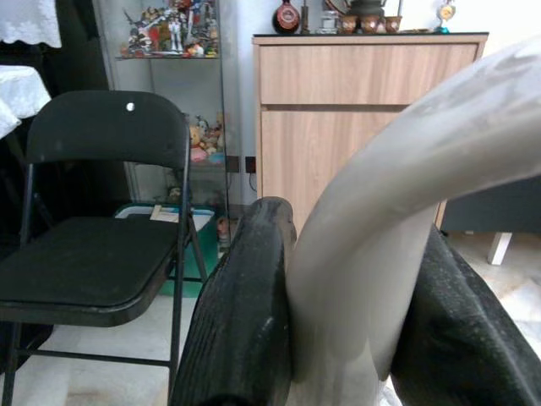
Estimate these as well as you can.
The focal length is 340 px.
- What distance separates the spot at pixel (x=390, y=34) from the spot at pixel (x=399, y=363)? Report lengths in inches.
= 36.3
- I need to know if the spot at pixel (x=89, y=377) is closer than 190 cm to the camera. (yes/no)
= Yes
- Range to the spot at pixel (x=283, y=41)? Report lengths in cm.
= 85.2
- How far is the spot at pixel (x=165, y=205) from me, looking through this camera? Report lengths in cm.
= 129.1
